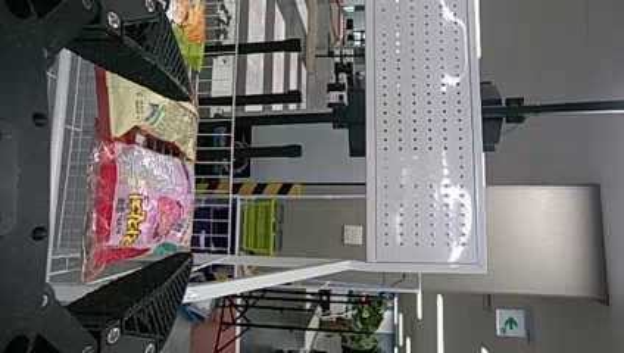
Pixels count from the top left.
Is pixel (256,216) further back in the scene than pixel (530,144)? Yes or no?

No.

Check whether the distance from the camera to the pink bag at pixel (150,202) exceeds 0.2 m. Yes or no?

Yes.

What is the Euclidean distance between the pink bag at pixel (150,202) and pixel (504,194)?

2.15 m.

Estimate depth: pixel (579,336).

2.11 m.

